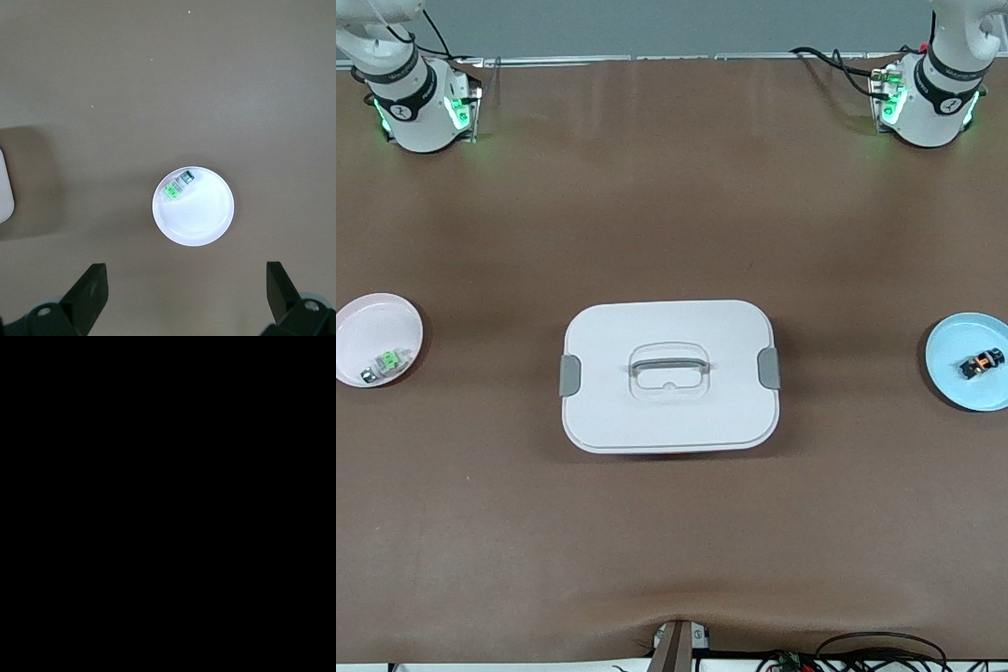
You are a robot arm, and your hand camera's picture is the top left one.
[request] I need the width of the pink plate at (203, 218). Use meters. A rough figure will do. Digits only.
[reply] 0.19
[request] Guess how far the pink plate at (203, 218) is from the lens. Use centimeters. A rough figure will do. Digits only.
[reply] 63
